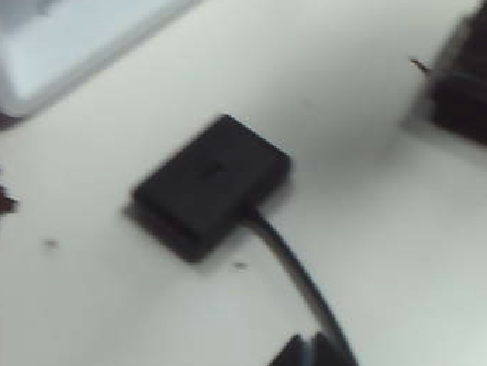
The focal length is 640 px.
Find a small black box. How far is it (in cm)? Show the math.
Position in the image: (200, 194)
Edge pixels: (156, 235), (259, 137)
Size in the image = √((259 - 156)² + (235 - 137)²) = 142 px
Physical size ≈ 7.7 cm
Distance from the camera = focal length × physical size / size in the image = 640 × 7.7 / 142 = 34.7 cm
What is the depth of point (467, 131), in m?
0.38
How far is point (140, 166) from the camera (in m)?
0.37
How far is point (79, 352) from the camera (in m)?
0.31
